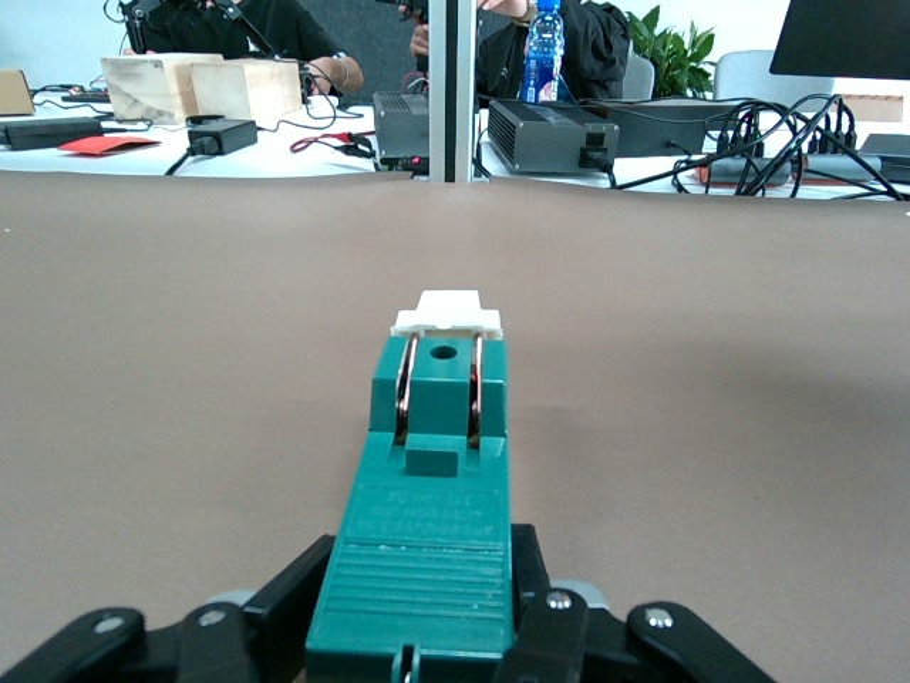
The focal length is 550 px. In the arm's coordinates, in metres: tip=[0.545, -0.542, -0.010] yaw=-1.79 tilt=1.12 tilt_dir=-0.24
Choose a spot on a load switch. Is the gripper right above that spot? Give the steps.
Load switch: at (428, 514)
Spot straight below the gripper: (424, 556)
Error right in the picture ≈ 0.002 m
Error up in the picture ≈ -0.013 m, after correcting for the viewing angle (in raw pixels, the point is above the landing spot)
Picture right, in the arm's axes = (cos(yaw), sin(yaw)) = (cos(-1.79), sin(-1.79)) = (-0.217, -0.976)
Picture up, in the arm's axes = (-sin(yaw), cos(yaw)) = (0.976, -0.217)
Move = error right × picture right + error up × picture up = 0.002 × (-0.217, -0.976) + (-0.013) × (0.976, -0.217) = (-0.013, 0.001) m
Target = tip + move = (0.545, -0.542) + (-0.013, 0.001) = (0.532, -0.541) m
Distance to move = √((-0.013)² + 0.001²) = 0.013 m
Lined up (within 0.02 m)? 0.013 < 0.02, so yes
